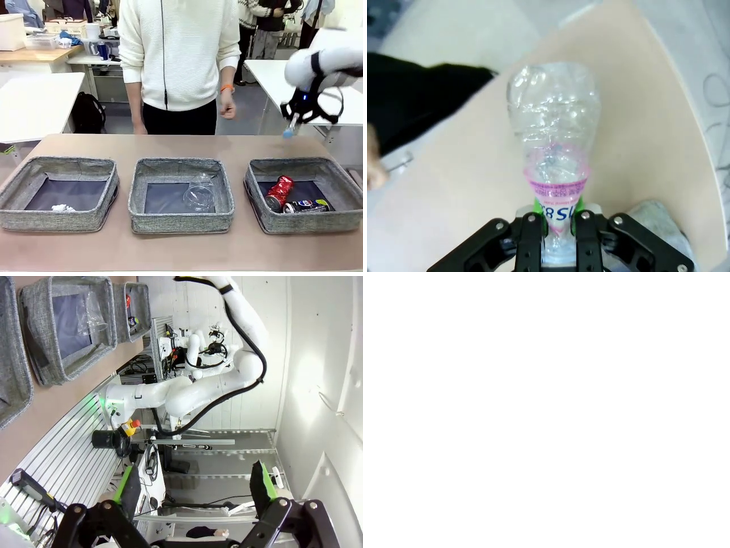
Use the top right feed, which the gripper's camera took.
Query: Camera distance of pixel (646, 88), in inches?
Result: Somewhere near 9.5 in.
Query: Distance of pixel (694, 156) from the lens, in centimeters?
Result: Approximately 25.7 cm.
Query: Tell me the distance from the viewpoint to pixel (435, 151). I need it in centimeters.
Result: Roughly 30.4 cm from the viewpoint.
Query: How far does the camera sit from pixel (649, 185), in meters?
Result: 0.277 m from the camera.
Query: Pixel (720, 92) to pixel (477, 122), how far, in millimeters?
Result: About 1412 mm.
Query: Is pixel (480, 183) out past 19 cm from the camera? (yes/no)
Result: Yes
